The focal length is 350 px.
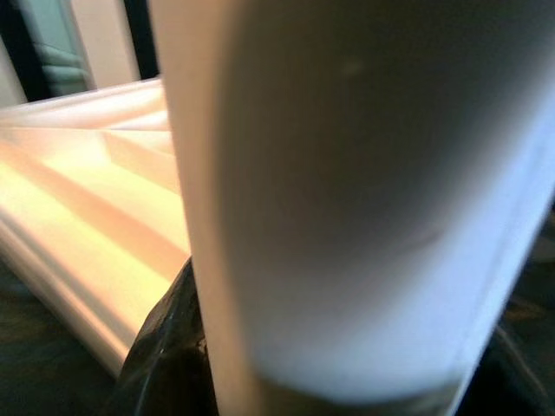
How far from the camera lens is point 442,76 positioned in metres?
0.04

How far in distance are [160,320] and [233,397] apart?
0.02m

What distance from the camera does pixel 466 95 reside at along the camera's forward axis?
41mm

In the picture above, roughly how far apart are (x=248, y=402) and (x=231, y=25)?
0.195 feet

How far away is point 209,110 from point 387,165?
25mm

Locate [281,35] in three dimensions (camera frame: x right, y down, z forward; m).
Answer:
(0.000, -0.019, 0.037)

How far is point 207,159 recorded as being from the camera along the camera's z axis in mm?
50

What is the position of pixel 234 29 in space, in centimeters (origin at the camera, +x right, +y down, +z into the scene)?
(-0.5, -2.0, 3.9)

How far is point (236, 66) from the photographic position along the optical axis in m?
0.04

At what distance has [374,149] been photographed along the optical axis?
0.04 metres

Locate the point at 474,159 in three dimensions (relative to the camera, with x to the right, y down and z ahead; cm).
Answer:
(2.6, -0.6, 4.6)

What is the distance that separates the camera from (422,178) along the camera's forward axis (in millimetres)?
44

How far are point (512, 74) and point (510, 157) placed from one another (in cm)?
1.2

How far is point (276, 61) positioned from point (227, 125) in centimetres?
1.0

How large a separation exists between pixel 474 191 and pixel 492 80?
1.5cm

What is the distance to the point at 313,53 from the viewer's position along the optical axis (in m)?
0.04

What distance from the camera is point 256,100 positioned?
4.0cm

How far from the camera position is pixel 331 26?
0.04 meters
